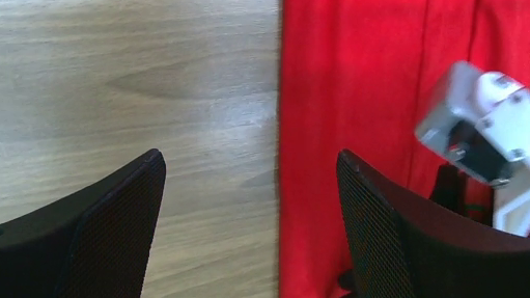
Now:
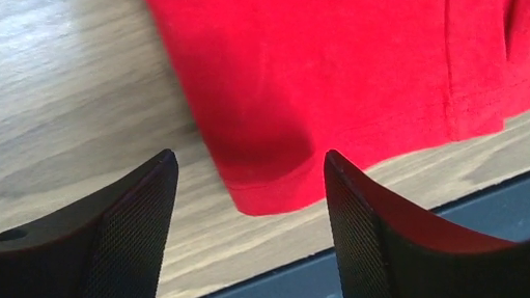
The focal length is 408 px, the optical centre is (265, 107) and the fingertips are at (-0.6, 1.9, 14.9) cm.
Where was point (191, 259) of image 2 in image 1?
out of view
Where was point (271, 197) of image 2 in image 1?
out of view
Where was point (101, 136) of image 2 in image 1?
[226, 277]
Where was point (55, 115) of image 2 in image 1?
[211, 261]
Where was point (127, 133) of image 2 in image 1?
[239, 277]
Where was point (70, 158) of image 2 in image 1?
[204, 288]
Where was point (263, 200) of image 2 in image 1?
out of view
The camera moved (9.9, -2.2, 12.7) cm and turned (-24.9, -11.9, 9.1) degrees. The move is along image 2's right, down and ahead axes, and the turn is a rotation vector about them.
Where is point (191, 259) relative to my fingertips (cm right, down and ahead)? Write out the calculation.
In image 1: out of view, so can't triangulate
Estimated depth ≈ 19.8 cm
Right of the camera = (x - centre x) · depth / focal length = (191 - 265) · 19.8 / 408 = -3.6 cm
Down from the camera = (y - centre y) · depth / focal length = (259 - 107) · 19.8 / 408 = 7.4 cm
From the fingertips = (right, down, depth) - fingertips = (-3.6, 7.4, 19.8) - (-0.6, 1.9, 14.9) = (-3.0, 5.5, 4.9) cm
If I closed now, would that point be between the fingertips? no
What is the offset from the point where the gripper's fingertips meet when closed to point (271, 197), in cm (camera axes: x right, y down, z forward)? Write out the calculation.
In image 1: out of view, so can't triangulate
Estimated depth ≈ 16.7 cm
Right of the camera = (x - centre x) · depth / focal length = (271 - 265) · 16.7 / 408 = 0.2 cm
Down from the camera = (y - centre y) · depth / focal length = (197 - 107) · 16.7 / 408 = 3.7 cm
From the fingertips = (right, down, depth) - fingertips = (0.2, 3.7, 16.7) - (-0.6, 1.9, 14.9) = (0.8, 1.8, 1.8) cm
If I closed now, would that point be between the fingertips? no
